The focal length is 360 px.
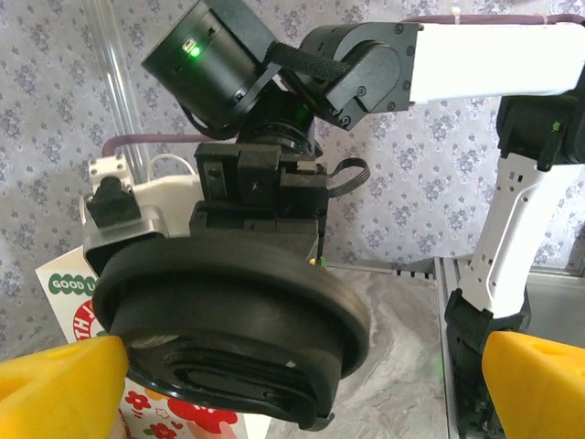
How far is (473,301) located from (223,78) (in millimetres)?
408

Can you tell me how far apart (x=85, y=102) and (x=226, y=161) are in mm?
754

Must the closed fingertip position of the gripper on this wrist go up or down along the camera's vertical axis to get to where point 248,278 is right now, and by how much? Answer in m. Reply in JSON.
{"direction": "up", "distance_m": 0.021}

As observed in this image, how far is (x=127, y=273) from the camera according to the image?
0.09 metres

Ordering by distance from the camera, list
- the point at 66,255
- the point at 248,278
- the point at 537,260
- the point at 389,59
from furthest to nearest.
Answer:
the point at 537,260
the point at 66,255
the point at 389,59
the point at 248,278

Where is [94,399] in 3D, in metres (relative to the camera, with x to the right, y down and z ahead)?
(-0.047, 0.041, 0.082)

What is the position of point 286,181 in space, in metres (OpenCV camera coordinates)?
(-0.005, -0.018, 0.167)

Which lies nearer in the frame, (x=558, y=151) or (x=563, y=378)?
(x=563, y=378)

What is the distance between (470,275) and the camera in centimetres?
45.7

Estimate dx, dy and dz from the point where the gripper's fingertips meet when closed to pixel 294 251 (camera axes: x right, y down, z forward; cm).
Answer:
(-0.2, -2.2, 6.1)

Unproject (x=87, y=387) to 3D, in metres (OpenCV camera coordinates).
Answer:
(-0.047, 0.037, 0.079)

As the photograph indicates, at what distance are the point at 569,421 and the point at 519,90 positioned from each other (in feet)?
1.03

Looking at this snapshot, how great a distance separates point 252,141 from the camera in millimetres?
219

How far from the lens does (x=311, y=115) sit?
10.20 inches

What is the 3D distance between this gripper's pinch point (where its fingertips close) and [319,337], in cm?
0.6

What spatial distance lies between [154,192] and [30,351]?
0.63 meters

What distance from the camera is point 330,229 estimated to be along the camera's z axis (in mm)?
862

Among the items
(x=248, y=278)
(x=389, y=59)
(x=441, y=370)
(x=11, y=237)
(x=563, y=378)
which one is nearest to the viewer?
(x=563, y=378)

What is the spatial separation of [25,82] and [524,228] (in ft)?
2.68

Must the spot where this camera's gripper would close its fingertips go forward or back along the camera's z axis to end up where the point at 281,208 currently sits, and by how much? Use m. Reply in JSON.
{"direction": "forward", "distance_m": 0.081}

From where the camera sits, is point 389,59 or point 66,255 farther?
point 66,255

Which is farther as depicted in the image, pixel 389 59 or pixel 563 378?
pixel 389 59

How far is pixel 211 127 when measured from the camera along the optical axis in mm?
232

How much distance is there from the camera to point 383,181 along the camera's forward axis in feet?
2.53

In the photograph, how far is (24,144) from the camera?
0.64 meters

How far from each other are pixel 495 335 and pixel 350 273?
69.7 centimetres

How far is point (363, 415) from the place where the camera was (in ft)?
1.60
